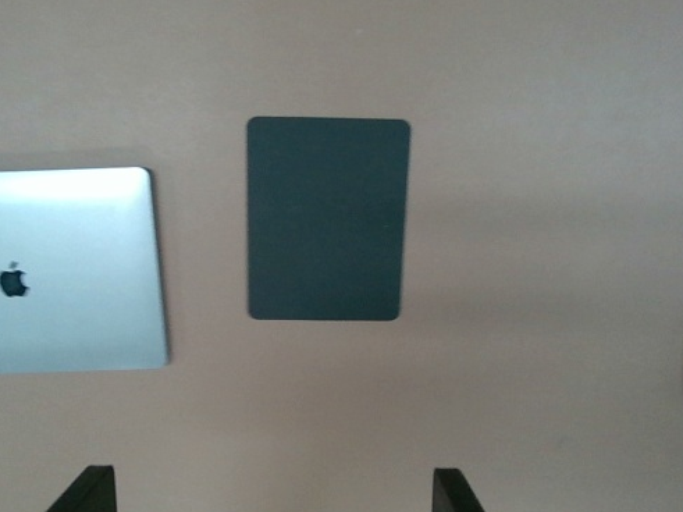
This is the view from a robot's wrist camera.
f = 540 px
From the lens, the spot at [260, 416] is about 59 cm away.
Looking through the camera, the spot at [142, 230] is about 54 cm away.
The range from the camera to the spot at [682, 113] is 58 cm.
